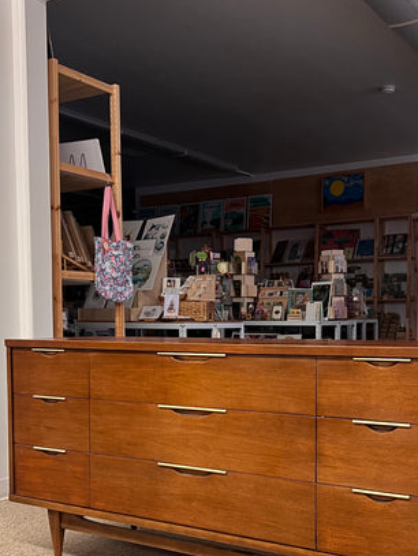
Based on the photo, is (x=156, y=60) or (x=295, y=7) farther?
(x=156, y=60)

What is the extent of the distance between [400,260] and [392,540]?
25.3ft

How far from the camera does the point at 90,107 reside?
753cm

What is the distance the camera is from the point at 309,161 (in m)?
9.70

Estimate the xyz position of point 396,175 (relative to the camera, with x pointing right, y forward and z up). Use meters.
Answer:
(2.47, 9.24, 1.33)

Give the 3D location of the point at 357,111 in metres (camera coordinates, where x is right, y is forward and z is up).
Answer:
(1.55, 7.40, 1.72)

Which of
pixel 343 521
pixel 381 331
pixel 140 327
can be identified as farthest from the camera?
pixel 381 331

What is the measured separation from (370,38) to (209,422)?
14.1 feet

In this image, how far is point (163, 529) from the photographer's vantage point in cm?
218

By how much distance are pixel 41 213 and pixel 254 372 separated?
1.95m

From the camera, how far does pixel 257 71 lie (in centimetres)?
623

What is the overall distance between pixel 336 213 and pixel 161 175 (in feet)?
9.07

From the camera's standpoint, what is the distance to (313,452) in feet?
6.30

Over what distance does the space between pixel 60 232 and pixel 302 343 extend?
2125 millimetres

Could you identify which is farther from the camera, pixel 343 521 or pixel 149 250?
pixel 149 250

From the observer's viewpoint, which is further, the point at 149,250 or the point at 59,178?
the point at 149,250

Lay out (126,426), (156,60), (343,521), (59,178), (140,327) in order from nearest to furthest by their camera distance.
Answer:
1. (343,521)
2. (126,426)
3. (59,178)
4. (140,327)
5. (156,60)

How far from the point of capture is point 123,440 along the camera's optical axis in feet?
7.58

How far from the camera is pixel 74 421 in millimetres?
2444

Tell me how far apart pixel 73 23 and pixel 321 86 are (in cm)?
241

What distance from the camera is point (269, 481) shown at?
1.99 m

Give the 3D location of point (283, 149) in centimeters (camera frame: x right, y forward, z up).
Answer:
(95, 898, 161)

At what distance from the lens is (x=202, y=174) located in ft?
34.6
